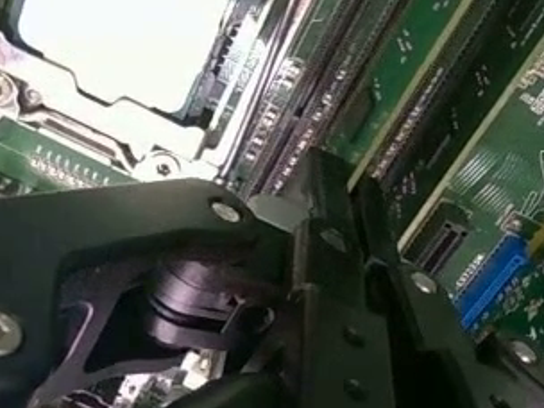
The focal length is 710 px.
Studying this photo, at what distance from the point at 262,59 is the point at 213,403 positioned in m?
0.106

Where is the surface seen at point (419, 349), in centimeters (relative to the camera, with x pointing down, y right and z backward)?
(2.2, 2.2, -10.6)

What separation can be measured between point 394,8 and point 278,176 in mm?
51

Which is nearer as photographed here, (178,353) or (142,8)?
(178,353)

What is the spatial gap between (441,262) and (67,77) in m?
0.107

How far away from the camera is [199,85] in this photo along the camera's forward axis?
172 mm

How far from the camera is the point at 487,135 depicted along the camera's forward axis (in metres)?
0.174

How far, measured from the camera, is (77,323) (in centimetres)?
9.6

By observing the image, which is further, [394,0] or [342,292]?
[394,0]

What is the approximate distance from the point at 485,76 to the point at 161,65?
0.074 m

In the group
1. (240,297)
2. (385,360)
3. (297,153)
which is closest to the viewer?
(385,360)

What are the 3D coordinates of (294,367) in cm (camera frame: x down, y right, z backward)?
(2.0, 0.3, -8.5)

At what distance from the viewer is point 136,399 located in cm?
23.1

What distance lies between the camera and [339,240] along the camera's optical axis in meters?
0.125

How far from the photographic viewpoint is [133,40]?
16.7cm

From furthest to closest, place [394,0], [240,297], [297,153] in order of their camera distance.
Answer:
[297,153] > [394,0] > [240,297]

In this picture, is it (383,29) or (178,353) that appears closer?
(178,353)

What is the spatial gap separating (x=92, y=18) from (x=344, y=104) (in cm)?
6.2

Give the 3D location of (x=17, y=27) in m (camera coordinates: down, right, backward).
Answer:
(-0.042, -0.060, -0.170)

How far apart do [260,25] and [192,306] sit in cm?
7.9

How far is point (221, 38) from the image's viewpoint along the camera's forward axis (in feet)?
0.543

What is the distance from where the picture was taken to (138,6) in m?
0.163

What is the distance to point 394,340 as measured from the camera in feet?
0.371
